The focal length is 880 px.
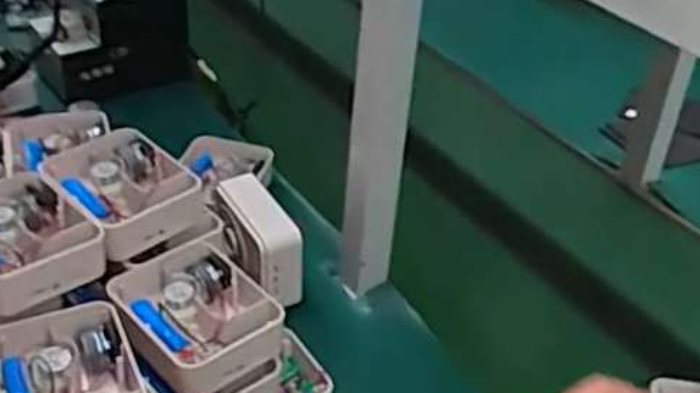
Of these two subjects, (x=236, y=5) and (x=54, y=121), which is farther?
(x=236, y=5)

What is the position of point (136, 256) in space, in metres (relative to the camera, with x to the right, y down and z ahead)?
(-0.180, 0.051, 0.757)

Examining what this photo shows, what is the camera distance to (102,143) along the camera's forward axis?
800 mm

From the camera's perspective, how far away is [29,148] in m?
0.847

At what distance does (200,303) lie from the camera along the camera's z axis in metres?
0.725

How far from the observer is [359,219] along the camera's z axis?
906 mm

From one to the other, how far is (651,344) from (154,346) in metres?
0.578

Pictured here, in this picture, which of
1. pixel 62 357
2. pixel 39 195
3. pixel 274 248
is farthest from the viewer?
pixel 274 248

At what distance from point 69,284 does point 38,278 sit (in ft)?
0.083

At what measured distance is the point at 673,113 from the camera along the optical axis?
1.104 m

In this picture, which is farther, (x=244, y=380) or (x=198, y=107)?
(x=198, y=107)

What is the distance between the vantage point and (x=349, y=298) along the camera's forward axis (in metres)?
0.911

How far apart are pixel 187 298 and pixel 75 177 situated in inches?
5.88

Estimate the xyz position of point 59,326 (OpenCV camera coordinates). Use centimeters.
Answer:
(-21.8, 9.7, 68.0)

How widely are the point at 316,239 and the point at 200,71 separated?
13.55 inches

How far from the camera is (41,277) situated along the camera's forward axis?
27.06 inches

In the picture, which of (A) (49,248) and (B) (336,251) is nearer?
(A) (49,248)

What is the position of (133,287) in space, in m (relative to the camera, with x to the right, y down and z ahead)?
(-0.176, 0.074, 0.732)

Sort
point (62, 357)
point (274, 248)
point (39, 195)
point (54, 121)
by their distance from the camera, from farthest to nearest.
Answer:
point (54, 121)
point (274, 248)
point (39, 195)
point (62, 357)

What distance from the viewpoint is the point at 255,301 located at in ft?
2.403

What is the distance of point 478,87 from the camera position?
1185 millimetres

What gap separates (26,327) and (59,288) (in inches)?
1.57

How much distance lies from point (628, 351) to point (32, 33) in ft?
2.784
